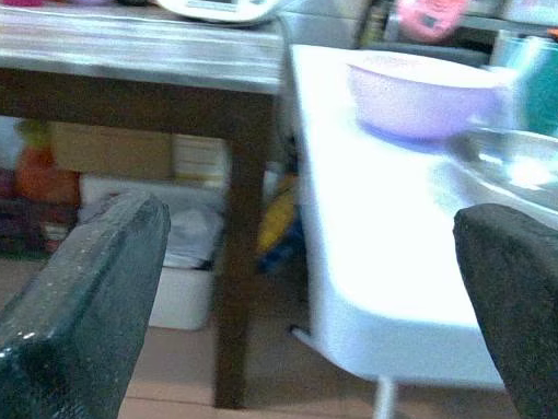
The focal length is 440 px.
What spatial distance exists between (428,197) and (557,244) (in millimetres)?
240

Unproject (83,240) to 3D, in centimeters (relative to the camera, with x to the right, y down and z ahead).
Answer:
(-3.2, 0.5, 7.3)

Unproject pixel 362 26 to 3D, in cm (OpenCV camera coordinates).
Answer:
(19.8, -43.1, 102.8)

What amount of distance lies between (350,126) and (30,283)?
39.1cm

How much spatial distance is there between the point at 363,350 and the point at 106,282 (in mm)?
154

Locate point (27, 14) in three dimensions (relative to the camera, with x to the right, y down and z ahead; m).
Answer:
(-0.450, -0.349, 0.760)

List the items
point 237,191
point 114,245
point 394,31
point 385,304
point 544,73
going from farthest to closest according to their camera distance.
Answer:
point 394,31 > point 237,191 > point 544,73 > point 385,304 > point 114,245

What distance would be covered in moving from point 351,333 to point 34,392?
160 millimetres

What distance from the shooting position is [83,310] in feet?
0.199

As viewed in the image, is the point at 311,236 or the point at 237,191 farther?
the point at 237,191

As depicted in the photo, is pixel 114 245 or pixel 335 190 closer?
pixel 114 245

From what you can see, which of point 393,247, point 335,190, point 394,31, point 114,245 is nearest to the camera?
point 114,245

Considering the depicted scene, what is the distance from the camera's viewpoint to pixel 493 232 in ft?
0.279

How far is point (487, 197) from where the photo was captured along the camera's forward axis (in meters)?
0.273

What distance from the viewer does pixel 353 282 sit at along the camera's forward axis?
0.220 m

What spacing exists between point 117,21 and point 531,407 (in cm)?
87.8

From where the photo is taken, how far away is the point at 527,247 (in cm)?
7.6

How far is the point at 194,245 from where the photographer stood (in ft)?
3.178

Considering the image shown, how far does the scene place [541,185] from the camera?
0.335 m

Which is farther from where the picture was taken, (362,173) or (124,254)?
(362,173)

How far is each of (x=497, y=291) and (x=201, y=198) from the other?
1.049m

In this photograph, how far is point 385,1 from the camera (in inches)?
34.51

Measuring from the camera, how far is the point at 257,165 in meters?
0.621
